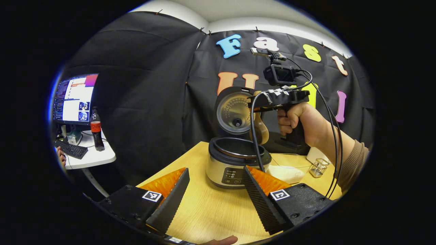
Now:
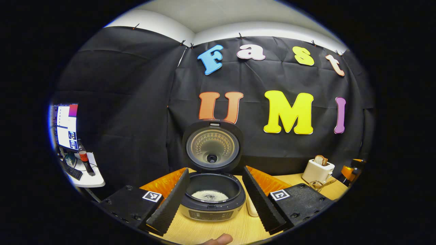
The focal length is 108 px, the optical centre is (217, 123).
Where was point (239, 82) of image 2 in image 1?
[255, 67]
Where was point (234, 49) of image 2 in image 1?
[251, 40]
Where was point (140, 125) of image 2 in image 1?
[158, 99]
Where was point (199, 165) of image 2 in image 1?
[224, 128]
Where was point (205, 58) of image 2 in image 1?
[224, 44]
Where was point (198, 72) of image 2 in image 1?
[216, 55]
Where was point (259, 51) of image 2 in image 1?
[273, 43]
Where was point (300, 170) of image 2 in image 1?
[304, 152]
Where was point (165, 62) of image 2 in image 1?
[184, 44]
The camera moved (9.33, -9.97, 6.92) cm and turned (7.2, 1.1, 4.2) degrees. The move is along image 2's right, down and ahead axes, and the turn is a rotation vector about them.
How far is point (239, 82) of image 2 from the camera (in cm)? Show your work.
Match in image 1: (255, 67)
Lens distortion: too large to triangulate
Depth by eye ≈ 67.3 cm
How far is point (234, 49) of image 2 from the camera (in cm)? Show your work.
Match in image 1: (251, 40)
Lens distortion: too large to triangulate
Depth by eye ≈ 69.0 cm
